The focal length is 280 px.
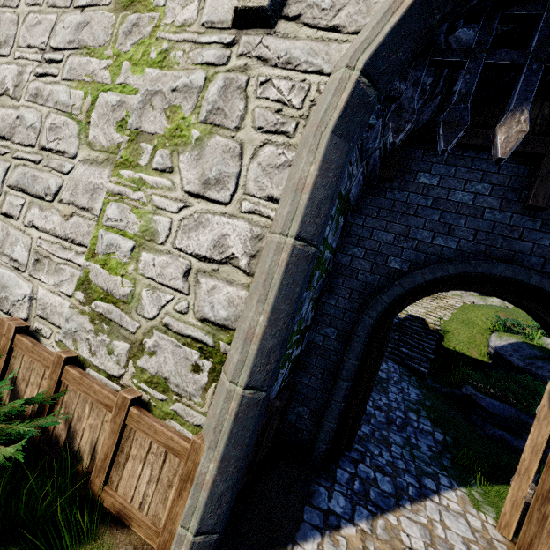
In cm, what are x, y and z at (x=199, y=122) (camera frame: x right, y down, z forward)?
(-82, -166, 308)

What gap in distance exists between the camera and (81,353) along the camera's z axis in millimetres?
3353

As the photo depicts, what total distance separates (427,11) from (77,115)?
417 cm

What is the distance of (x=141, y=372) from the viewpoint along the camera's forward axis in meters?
3.05

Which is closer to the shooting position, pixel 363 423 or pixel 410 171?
pixel 410 171

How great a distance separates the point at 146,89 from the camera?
3.38 metres

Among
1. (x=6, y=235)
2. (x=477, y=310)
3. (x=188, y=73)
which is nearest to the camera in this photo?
(x=188, y=73)

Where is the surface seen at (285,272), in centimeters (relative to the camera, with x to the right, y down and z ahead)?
(9, -2, 239)

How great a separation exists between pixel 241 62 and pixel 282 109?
0.78m

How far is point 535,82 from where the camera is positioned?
8.57 ft

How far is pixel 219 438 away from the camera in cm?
245

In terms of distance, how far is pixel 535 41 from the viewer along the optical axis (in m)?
2.64

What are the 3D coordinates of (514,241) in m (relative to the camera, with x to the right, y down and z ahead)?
(3.55, -0.49, 4.16)

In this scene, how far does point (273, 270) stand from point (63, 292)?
2930mm

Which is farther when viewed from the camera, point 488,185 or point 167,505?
point 488,185

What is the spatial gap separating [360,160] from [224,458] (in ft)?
12.4

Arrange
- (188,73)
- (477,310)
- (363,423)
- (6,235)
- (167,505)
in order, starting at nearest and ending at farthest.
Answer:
1. (167,505)
2. (188,73)
3. (6,235)
4. (363,423)
5. (477,310)

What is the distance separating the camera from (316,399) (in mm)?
4888

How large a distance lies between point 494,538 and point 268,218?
19.5 feet

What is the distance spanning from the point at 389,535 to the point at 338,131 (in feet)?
16.1

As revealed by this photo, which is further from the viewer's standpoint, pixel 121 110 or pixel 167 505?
pixel 121 110

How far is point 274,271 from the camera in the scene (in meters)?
2.41

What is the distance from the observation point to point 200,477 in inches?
97.1
